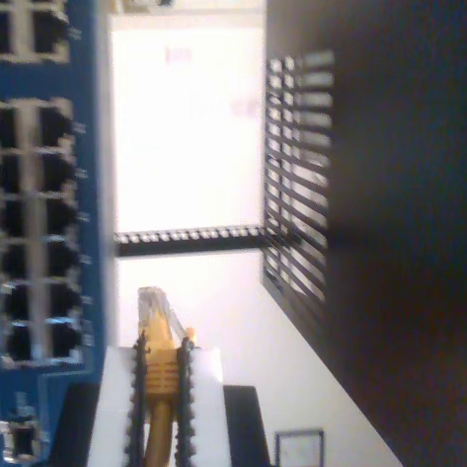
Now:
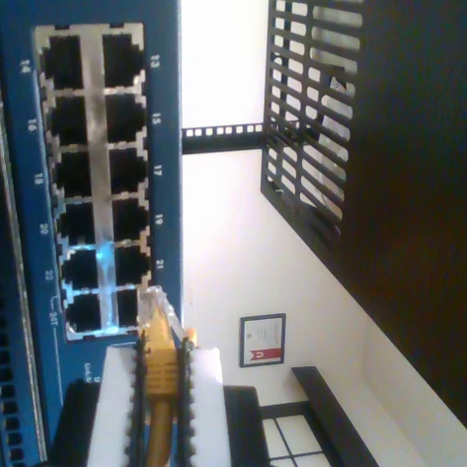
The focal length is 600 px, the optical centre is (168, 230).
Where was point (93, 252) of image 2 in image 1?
[28, 287]
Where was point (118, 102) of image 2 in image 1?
[50, 160]
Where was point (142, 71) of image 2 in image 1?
[71, 137]
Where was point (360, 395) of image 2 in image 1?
out of view
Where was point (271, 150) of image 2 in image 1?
[270, 247]
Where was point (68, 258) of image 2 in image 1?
[7, 291]
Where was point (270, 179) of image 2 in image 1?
[270, 272]
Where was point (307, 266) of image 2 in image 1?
hidden
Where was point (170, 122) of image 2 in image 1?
[94, 179]
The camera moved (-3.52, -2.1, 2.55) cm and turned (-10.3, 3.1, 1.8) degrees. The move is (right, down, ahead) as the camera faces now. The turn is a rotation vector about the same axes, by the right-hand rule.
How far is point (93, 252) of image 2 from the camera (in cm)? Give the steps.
Match in image 1: (28, 287)
Lens distortion: small
Without the rotation = (28, 287) rotated by (10.3, -3.1, -1.8) degrees = (-6, 184)
Shift in x = -6 − 93 = -99 px
Pixels from centre = -6 − 168 = -174 px
Depth = (focal length × move right − pixels from centre × move ahead) ÷ shift = (600 × (-3.52) − (-174) × 2.55) ÷ (-99) = (-2112 − (-443.7)) ÷ (-99) = -1668.3 ÷ (-99) = 16.9 cm
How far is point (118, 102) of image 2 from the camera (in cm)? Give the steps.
Match in image 1: (50, 160)
Lens distortion: small
Without the rotation = (50, 160) rotated by (10.3, -3.1, -1.8) degrees = (7, 50)
Shift in x = 7 − 118 = -111 px
Pixels from centre = 7 − 168 = -161 px
Depth = (focal length × move right − pixels from centre × move ahead) ÷ shift = (600 × (-3.52) − (-161) × 2.55) ÷ (-111) = (-2112 − (-410.55)) ÷ (-111) = -1701.45 ÷ (-111) = 15.3 cm
